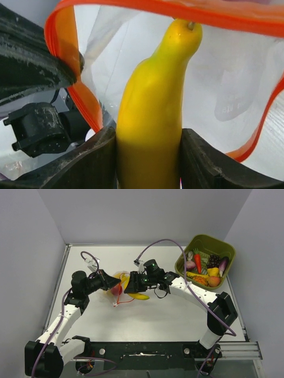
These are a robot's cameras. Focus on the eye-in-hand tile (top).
I need to know whether the yellow banana at (154,129) is less than 3.5 in from the hand's fingertips. yes
